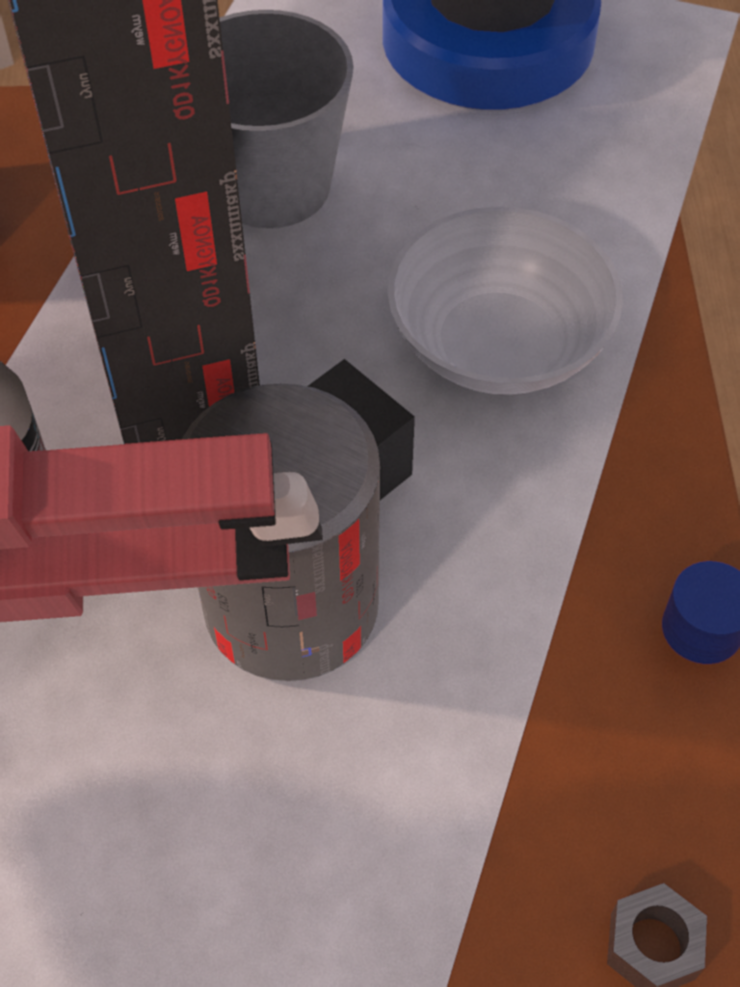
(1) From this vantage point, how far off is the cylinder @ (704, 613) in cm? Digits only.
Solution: 55.1
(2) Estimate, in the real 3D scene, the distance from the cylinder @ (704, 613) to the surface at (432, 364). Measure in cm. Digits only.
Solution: 16.4
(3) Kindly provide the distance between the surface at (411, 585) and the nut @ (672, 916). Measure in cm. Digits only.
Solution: 17.2
